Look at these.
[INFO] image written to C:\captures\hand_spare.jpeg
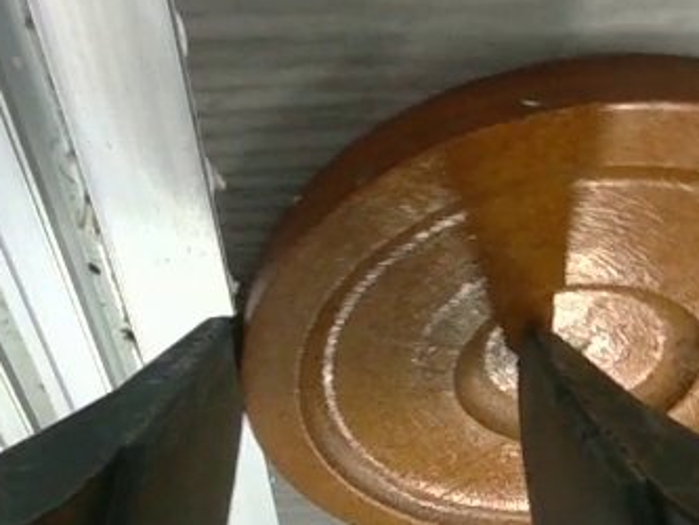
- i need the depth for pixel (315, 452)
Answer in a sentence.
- Looking through the camera, pixel (315, 452) is about 15.4 cm away.
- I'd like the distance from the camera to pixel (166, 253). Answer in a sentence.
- Pixel (166, 253) appears at a camera distance of 14.8 cm.
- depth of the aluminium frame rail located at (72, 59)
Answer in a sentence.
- The estimated depth of the aluminium frame rail located at (72, 59) from the camera is 12.5 cm.
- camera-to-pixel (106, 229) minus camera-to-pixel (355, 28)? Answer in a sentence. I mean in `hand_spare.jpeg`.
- The camera's distance to pixel (106, 229) is greater than its distance to pixel (355, 28) by 3.7 cm.
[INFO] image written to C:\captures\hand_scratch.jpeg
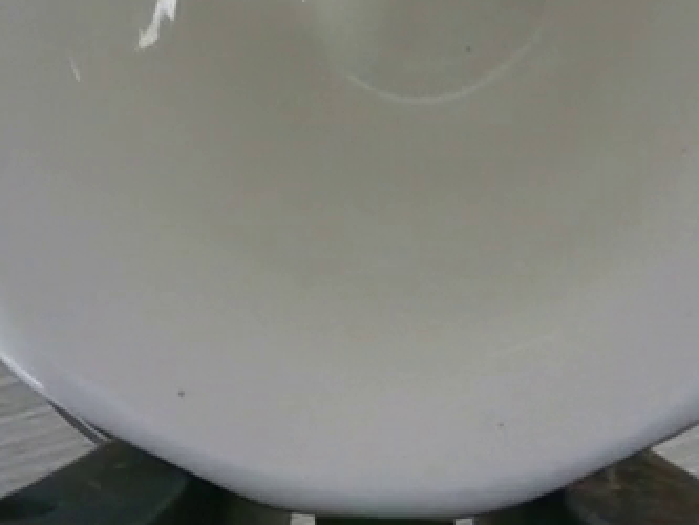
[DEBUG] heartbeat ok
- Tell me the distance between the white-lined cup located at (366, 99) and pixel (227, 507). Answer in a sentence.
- The distance from the white-lined cup located at (366, 99) to pixel (227, 507) is 4.6 cm.
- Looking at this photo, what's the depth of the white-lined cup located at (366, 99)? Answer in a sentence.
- The camera sees the white-lined cup located at (366, 99) at a depth of 10.2 cm.
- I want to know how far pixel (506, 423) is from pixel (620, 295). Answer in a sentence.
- Pixel (620, 295) lies at a distance from pixel (506, 423) of about 1.6 cm.
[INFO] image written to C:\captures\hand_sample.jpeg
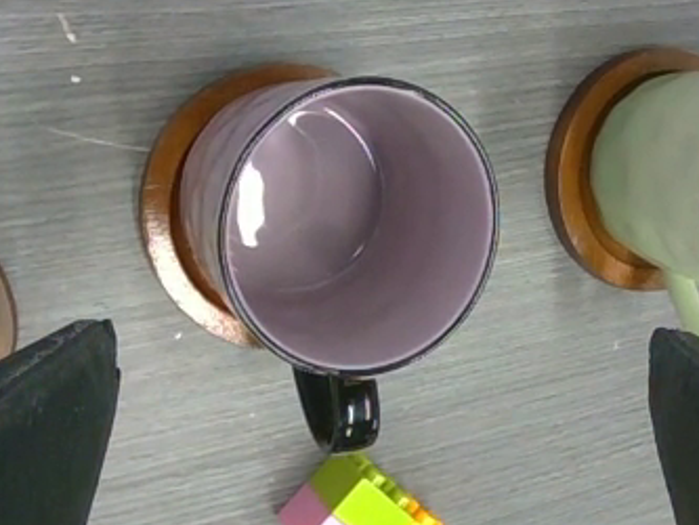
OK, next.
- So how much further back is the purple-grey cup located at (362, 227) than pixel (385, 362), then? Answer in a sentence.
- The offset in depth of the purple-grey cup located at (362, 227) relative to pixel (385, 362) is 7.8 cm.
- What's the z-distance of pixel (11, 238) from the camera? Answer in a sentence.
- Pixel (11, 238) is at a depth of 32.6 cm.
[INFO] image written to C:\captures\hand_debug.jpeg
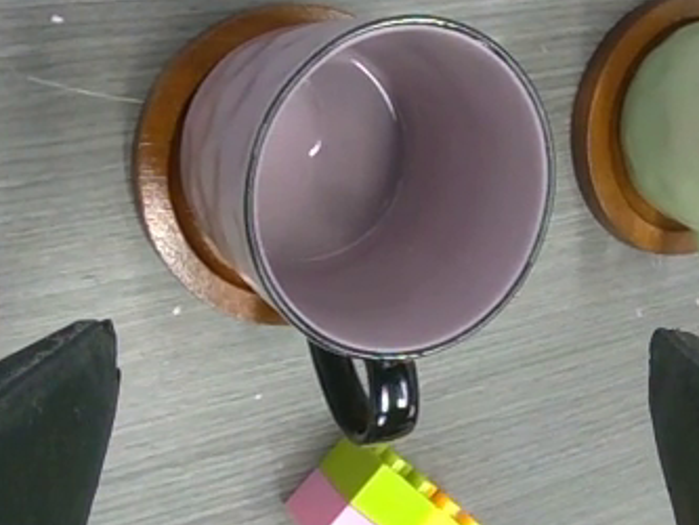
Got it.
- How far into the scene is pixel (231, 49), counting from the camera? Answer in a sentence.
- Judging by eye, pixel (231, 49) is 29.1 cm from the camera.
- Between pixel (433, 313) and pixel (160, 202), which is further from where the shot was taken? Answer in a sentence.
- Out of pixel (160, 202) and pixel (433, 313), the one further from the camera is pixel (160, 202).
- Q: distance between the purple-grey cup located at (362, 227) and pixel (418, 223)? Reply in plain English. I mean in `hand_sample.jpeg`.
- Straight-line distance, the purple-grey cup located at (362, 227) to pixel (418, 223): 4.1 cm.
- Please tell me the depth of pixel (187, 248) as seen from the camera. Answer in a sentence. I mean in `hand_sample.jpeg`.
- The depth of pixel (187, 248) is 33.8 cm.
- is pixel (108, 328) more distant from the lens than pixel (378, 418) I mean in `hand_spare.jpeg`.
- Yes
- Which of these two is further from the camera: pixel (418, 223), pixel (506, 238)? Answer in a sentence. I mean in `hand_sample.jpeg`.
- Checking pixel (418, 223) against pixel (506, 238), the farther from the camera turns out to be pixel (506, 238).
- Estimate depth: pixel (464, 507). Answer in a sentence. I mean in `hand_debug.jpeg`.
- Seen from the camera, pixel (464, 507) lies at a depth of 38.5 cm.
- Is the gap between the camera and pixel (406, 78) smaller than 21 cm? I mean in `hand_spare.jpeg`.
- Yes
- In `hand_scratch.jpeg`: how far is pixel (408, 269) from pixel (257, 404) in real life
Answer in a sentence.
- The segment joining pixel (257, 404) and pixel (408, 269) has a length of 1.9 cm.
